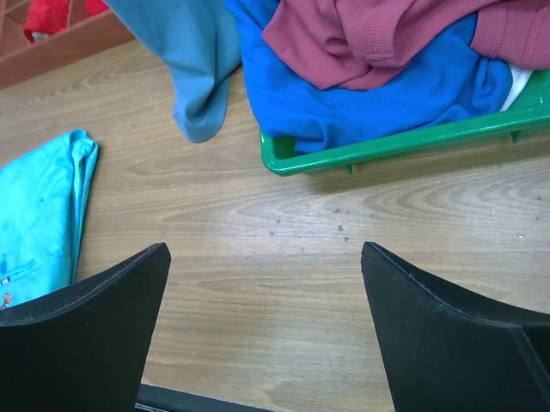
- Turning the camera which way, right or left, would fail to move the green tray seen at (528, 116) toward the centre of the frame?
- Left
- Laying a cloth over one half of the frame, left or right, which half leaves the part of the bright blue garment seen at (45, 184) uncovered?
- Right
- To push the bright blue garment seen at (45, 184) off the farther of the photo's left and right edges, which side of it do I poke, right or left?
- Left
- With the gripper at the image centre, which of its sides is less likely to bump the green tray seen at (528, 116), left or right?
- Left
